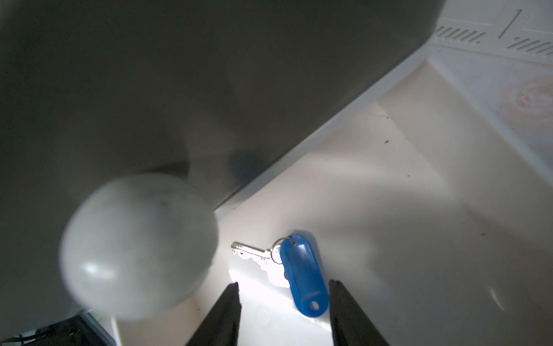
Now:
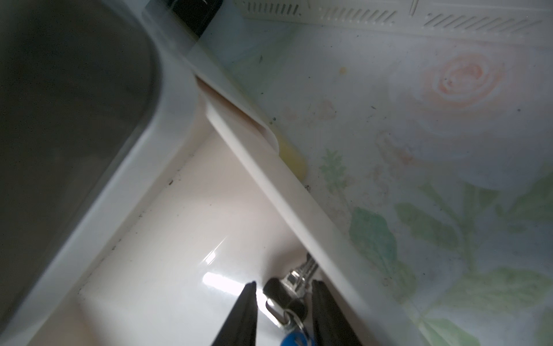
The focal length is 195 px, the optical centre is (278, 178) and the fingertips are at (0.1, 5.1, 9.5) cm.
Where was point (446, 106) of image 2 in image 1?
[523, 118]
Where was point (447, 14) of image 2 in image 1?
[534, 40]
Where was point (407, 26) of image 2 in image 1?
[490, 47]
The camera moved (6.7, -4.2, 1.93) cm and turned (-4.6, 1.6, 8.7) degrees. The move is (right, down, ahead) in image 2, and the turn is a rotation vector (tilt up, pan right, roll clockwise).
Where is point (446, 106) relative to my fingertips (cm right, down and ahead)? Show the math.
In image 1: (523, 118)
Lens distortion: small
With the camera's turn undone = (523, 118) rotated by (4.6, -1.6, -8.7) degrees = (505, 66)
Parallax in x = 505 − 446 = 59 px
Pixels from centre = 505 − 278 = 227 px
Depth = (focal length × move right − pixels from centre × move ahead) ÷ parallax = (195 × 6.7 − 227 × 1.93) ÷ 59 = (1306.5 − 438.11) ÷ 59 = 868.39 ÷ 59 = 14.7 cm
Right of the camera ≈ 12.7 cm
Down from the camera ≈ -5.2 cm
Offset = (right, down, depth) − fingertips = (12.7, -5.2, 14.7) − (0.1, 5.1, 9.5) = (12.6, -10.3, 5.2) cm
Between the fingers? no
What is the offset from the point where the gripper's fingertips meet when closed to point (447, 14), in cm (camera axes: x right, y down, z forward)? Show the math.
In image 1: (534, 40)
Lens distortion: small
With the camera's turn undone = (534, 40) rotated by (4.6, -1.6, -8.7) degrees = (511, -19)
Parallax in x = 511 − 447 = 64 px
Pixels from centre = 511 − 278 = 233 px
Depth = (focal length × move right − pixels from centre × move ahead) ÷ parallax = (195 × 6.7 − 233 × 1.93) ÷ 64 = (1306.5 − 449.69) ÷ 64 = 856.81 ÷ 64 = 13.4 cm
Right of the camera ≈ 11.6 cm
Down from the camera ≈ -10.6 cm
Offset = (right, down, depth) − fingertips = (11.6, -10.6, 13.4) − (0.1, 5.1, 9.5) = (11.5, -15.7, 3.9) cm
Between the fingers? no
